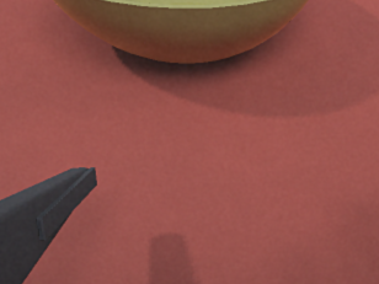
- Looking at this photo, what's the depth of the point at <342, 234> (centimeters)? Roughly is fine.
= 16
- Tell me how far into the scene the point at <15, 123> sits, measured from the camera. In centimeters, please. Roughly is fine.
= 22
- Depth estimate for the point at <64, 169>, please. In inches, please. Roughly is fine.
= 8
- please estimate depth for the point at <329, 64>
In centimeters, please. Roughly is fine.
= 25
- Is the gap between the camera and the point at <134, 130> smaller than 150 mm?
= no
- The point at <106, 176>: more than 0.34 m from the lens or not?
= no
